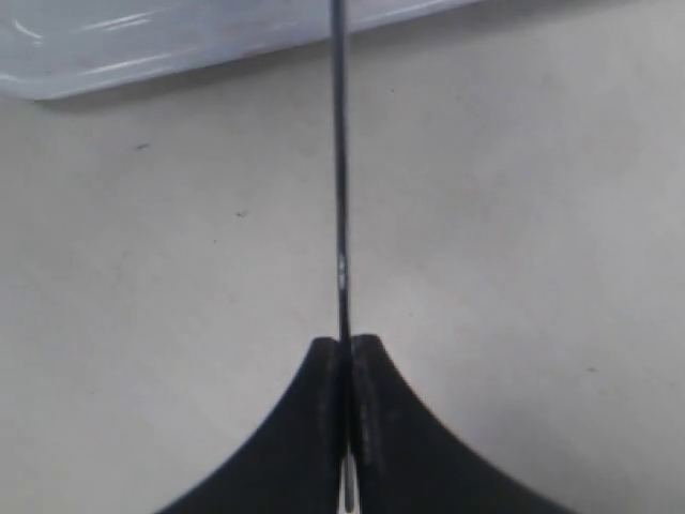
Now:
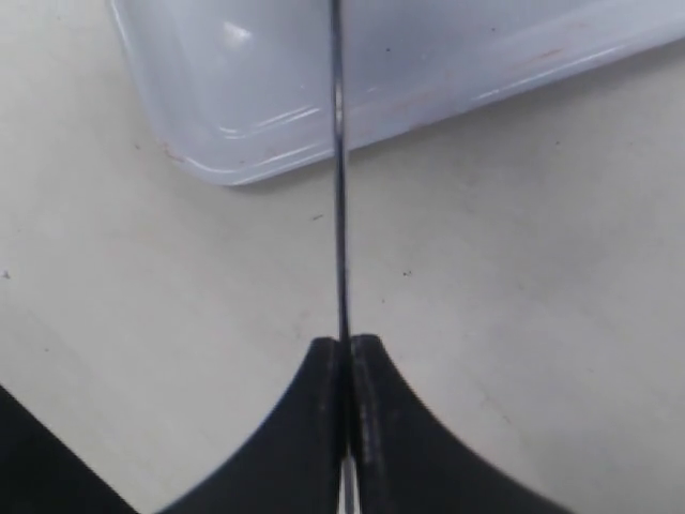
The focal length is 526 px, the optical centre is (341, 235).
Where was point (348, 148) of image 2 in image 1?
[179, 68]
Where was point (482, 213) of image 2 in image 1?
[319, 155]
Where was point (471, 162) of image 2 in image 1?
[311, 100]
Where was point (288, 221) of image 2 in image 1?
[109, 148]
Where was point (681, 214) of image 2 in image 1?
[499, 168]
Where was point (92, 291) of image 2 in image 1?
out of view
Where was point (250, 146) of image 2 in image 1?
[63, 55]
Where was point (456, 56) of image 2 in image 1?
out of view
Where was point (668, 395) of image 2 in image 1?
[476, 338]
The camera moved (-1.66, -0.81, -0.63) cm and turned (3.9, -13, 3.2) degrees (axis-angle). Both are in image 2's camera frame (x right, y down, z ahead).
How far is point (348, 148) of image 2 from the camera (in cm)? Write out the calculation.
Same point in image 1: (179, 68)
Lens distortion: small
Corrected for the turn = (179, 68) rotated by (-3.9, 13, -3.2) degrees = (297, 118)
Shift in x = 297 - 348 = -51 px
Pixels from centre = 297 - 341 = -44 px
Depth = (focal length × move right - pixels from centre × move ahead) / shift = (526 × (-1.66) - (-44) × (-0.63)) / (-51) = (-873.16 - 27.72) / (-51) = -900.88 / (-51) = 17.7 cm
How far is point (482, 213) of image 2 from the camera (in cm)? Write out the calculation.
Same point in image 1: (319, 155)
Lens distortion: small
Corrected for the turn = (319, 155) rotated by (-3.9, 13, -3.2) degrees = (436, 188)
Shift in x = 436 - 482 = -46 px
Pixels from centre = 436 - 341 = 95 px
Depth = (focal length × move right - pixels from centre × move ahead) / shift = (526 × (-1.66) - 95 × (-0.63)) / (-46) = (-873.16 - (-59.85)) / (-46) = -813.31 / (-46) = 17.7 cm
